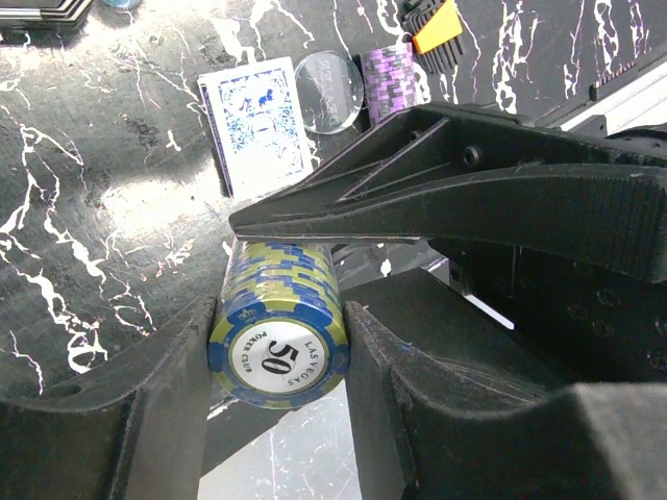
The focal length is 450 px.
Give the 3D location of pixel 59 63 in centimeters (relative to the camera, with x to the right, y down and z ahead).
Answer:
(-17.0, -11.7, 26.3)

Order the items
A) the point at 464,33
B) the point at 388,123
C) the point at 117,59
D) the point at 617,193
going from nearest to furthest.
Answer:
1. the point at 617,193
2. the point at 388,123
3. the point at 117,59
4. the point at 464,33

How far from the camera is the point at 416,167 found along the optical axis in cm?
15.4

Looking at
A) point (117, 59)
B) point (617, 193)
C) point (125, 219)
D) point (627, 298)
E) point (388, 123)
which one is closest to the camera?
point (617, 193)

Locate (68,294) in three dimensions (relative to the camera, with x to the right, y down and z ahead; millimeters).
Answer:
(-188, 31, 301)

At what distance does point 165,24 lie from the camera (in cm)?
28.9

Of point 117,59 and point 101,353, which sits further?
point 101,353

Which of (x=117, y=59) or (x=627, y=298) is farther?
(x=117, y=59)

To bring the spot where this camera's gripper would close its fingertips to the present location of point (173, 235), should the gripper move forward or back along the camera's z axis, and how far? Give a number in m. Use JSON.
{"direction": "forward", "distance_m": 0.182}

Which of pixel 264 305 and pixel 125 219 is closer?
pixel 264 305

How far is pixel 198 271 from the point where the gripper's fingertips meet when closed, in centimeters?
21.9

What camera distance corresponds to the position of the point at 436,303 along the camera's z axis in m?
0.174

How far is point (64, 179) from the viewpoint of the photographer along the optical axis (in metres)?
0.280

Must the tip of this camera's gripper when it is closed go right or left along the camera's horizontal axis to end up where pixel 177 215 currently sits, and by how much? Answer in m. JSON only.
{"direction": "left", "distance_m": 0.099}

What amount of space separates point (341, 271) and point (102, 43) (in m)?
0.265

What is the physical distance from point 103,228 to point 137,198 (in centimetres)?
3.2

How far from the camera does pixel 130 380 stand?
75 mm

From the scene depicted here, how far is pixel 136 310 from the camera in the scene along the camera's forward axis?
330mm

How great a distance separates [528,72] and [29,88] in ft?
1.479

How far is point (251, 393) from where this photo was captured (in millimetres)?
129

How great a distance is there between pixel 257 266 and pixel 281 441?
360 mm

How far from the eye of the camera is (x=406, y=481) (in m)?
0.072

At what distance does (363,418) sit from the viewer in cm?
11.0

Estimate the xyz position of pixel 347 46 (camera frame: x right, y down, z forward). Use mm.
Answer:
(10, -163, 365)

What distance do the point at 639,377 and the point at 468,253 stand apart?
66 mm

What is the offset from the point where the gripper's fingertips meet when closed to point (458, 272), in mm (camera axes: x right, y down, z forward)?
(70, -10, 47)

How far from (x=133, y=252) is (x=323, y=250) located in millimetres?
214
